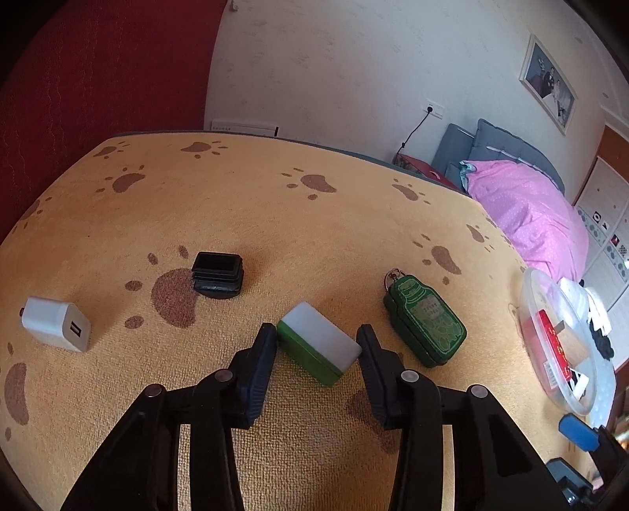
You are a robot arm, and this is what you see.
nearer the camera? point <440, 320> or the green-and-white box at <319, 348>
green-and-white box at <319, 348>
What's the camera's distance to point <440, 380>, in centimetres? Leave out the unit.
13.6
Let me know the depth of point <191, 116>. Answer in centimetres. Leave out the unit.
87.3
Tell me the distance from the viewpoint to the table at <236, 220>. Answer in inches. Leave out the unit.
7.5
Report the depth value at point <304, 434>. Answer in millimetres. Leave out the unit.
99
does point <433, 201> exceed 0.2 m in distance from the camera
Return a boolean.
True
